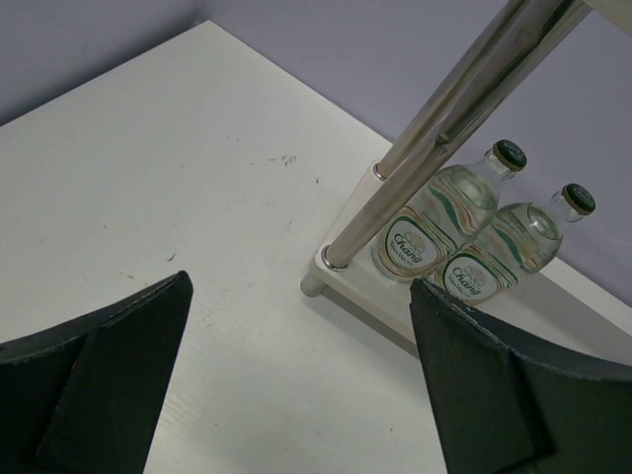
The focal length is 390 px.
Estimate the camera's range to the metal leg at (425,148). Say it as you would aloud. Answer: twenty-six centimetres
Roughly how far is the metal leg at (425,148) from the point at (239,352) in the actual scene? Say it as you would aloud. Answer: twenty-four centimetres
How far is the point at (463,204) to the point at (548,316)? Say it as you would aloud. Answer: twenty-five centimetres
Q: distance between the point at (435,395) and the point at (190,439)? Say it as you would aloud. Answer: twenty-six centimetres
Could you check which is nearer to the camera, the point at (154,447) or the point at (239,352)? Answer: the point at (154,447)
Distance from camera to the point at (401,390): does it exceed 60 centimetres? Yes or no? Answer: no
